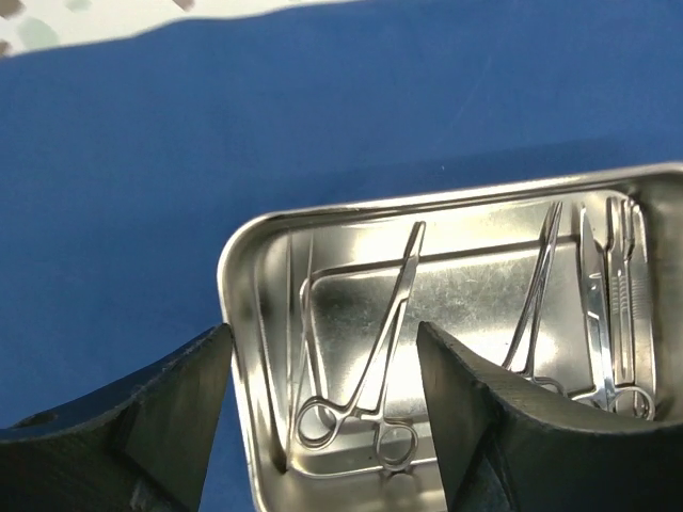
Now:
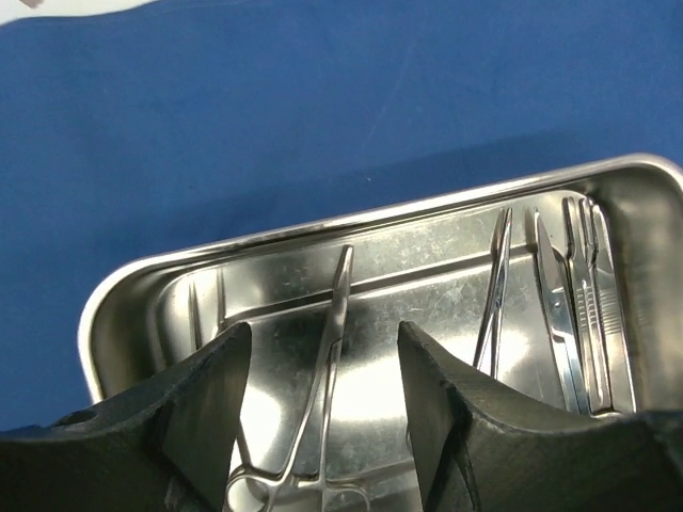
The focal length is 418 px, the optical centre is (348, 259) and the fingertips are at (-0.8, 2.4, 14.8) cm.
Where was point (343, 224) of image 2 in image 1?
[417, 202]
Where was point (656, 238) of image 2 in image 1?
out of view
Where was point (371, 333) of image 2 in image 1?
[433, 297]
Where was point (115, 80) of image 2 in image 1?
[244, 70]
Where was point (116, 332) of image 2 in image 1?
[236, 274]
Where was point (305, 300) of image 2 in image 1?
[381, 264]
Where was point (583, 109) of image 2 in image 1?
[633, 121]
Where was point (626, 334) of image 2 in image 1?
[653, 320]
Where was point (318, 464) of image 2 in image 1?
[378, 402]
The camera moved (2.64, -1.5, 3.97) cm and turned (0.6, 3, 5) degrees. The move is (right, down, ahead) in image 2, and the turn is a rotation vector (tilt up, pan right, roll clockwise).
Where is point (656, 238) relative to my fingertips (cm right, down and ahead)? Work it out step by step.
Same point in image 1: out of view, so can't triangulate
Depth by eye ≈ 18.7 cm
Right of the camera ≈ 14.0 cm
Down from the camera ≈ -1.0 cm
Offset = (right, down, depth) - fingertips = (14.0, -1.0, 18.7) - (-0.8, 2.4, 14.8) = (14.8, -3.4, 3.9) cm
Between the fingers? no
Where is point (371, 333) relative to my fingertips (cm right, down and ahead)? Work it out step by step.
Same point in image 1: (433, 297)
Lens distortion: small
With the camera's turn undone = (433, 297) rotated by (-0.6, -3, -5) degrees = (414, 294)
Disparity in x = 414 - 371 = 43 px
Pixels from centre = 414 - 348 = 66 px
Depth = (focal length · move right - pixels from centre · move ahead) / disparity = (418 · 2.64 - 66 · 3.97) / 43 = (1103.52 - 262.02) / 43 = 841.5 / 43 = 19.6 cm
Right of the camera = (x - centre x) · depth / focal length = (371 - 348) · 19.6 / 418 = 1.1 cm
Down from the camera = (y - centre y) · depth / focal length = (333 - 259) · 19.6 / 418 = 3.5 cm
Offset = (right, down, depth) - fingertips = (1.1, 3.5, 19.6) - (-0.8, 2.4, 14.8) = (1.9, 1.1, 4.8) cm
Between the fingers? no
